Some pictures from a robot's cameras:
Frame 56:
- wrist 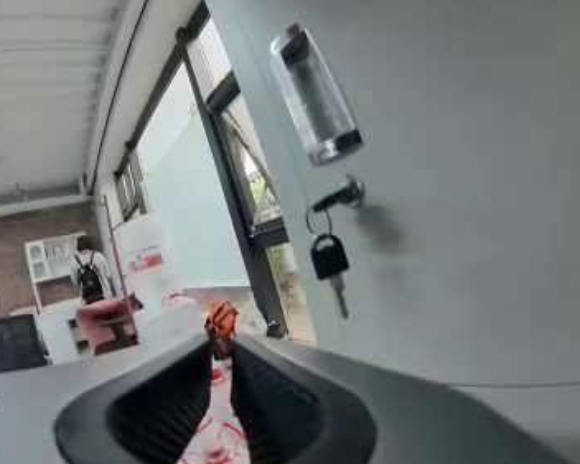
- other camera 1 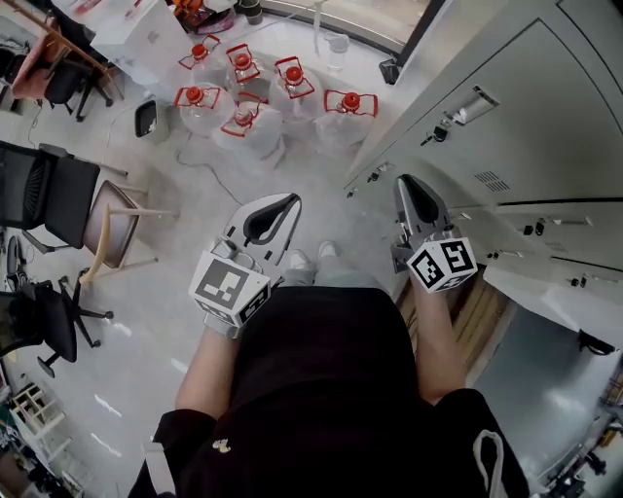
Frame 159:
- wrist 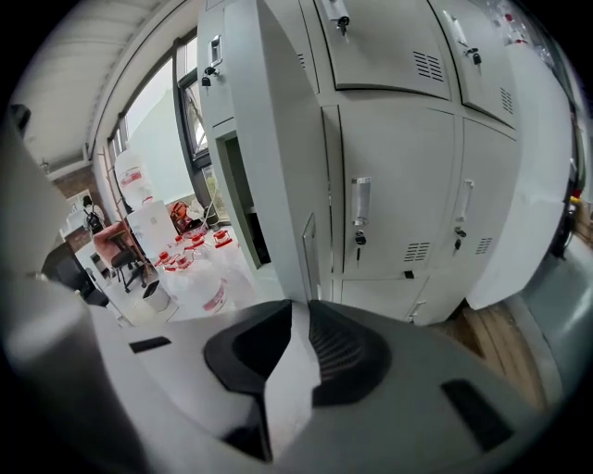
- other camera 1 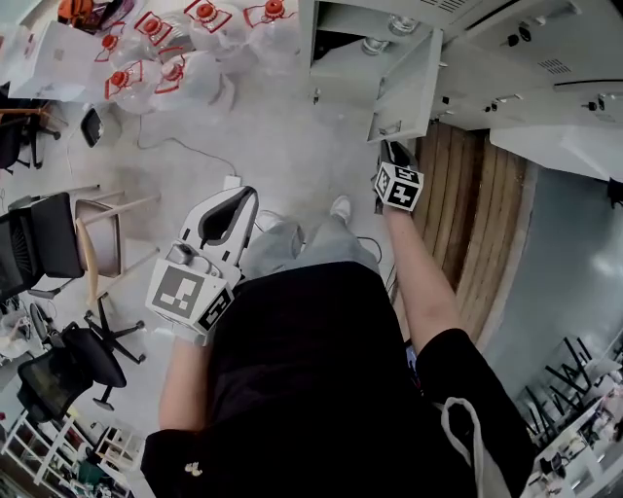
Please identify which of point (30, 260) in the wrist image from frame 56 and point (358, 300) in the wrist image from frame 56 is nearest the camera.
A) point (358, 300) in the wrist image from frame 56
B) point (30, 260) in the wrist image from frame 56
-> A
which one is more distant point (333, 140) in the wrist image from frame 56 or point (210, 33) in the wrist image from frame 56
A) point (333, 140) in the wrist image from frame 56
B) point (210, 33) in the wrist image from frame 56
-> B
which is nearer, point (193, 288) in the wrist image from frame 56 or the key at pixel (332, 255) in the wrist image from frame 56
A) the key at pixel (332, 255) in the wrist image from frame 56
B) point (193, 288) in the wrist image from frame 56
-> A
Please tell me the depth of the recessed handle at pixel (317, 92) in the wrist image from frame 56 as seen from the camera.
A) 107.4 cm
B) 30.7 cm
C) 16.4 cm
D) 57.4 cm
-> C
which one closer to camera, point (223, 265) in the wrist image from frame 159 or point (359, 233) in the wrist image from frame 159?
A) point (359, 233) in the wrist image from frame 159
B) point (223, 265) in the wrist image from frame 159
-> A
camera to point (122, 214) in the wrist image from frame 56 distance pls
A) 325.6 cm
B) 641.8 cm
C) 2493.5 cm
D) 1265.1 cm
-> A
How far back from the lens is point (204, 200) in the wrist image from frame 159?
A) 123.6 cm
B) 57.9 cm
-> A
